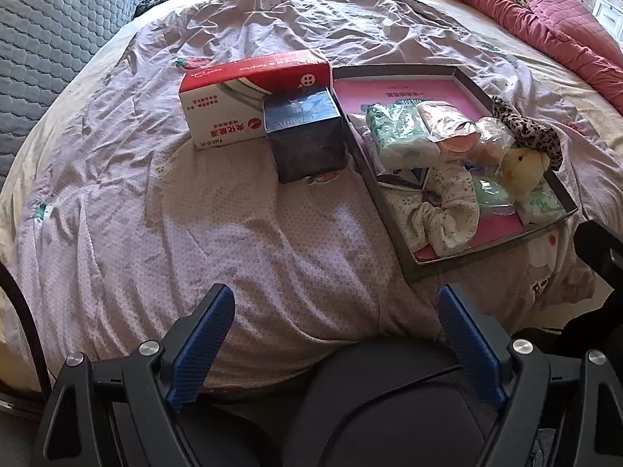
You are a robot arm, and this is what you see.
Prompt: To pick up the dark cube box, how wide is it across? Tell me briefly.
Response: 2.9 inches, roughly.

Prompt: Quick one: depth of the cream plush toy? Tell me briefly.
Response: It's roughly 9.8 inches from the lens.

Prompt: How far from the camera would you say the dark cube box is? Tell me briefly.
Response: 10.4 inches.

